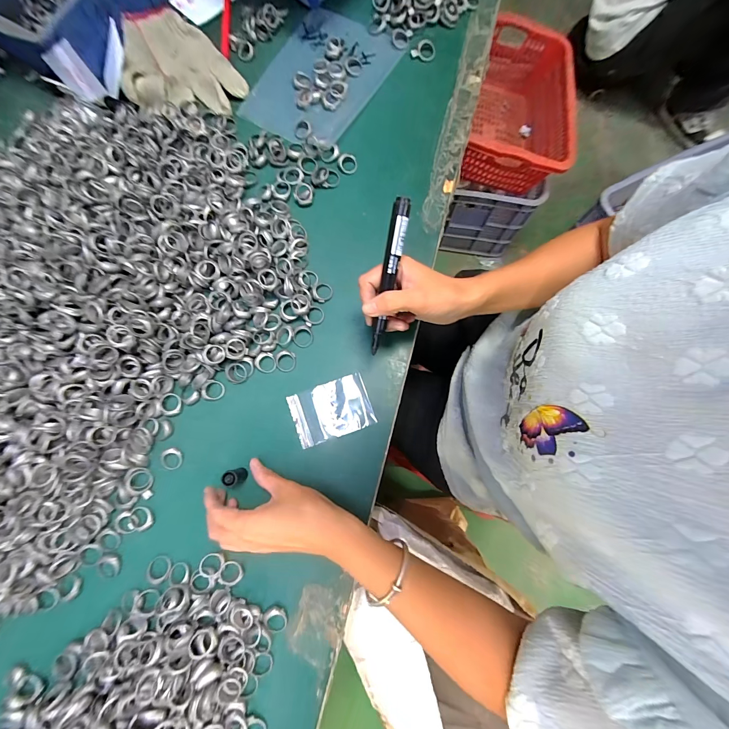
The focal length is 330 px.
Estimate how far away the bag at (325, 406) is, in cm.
35.8
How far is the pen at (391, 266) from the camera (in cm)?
30.2
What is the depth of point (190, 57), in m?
0.42
